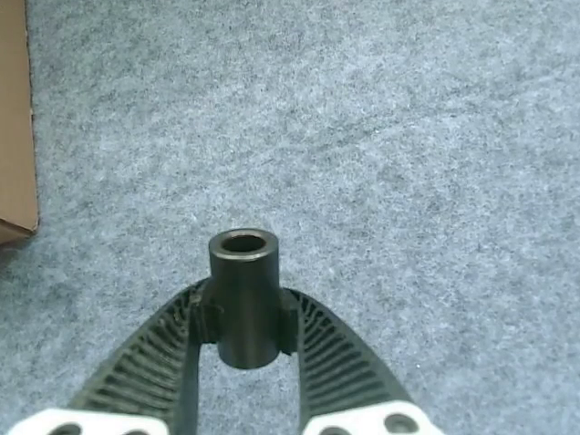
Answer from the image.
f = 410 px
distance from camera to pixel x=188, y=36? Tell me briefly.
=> Approximately 20.8cm.
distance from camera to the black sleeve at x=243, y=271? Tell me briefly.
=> Approximately 10.3cm.
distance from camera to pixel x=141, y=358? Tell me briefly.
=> Approximately 9.0cm.
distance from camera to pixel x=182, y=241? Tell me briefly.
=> Approximately 17.7cm.
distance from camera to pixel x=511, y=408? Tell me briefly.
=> Approximately 14.6cm.
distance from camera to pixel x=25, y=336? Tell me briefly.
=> Approximately 17.4cm.
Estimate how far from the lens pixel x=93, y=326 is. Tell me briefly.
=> It's roughly 17.1cm from the lens.
